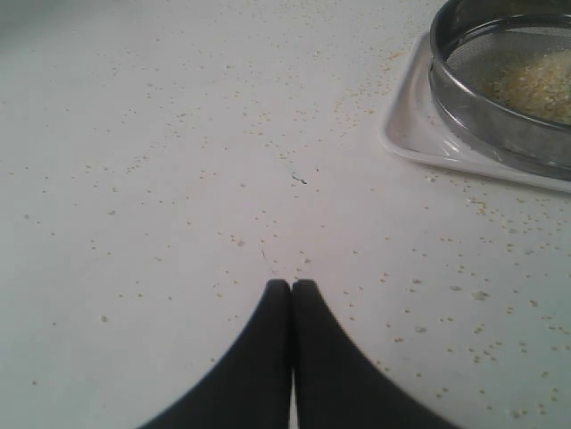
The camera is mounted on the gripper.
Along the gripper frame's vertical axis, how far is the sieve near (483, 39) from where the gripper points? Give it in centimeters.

6.2 up

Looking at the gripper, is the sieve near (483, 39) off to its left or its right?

right

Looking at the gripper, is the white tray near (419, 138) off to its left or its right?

right

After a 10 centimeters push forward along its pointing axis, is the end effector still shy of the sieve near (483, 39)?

Yes

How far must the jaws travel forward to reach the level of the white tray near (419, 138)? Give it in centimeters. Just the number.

23.3

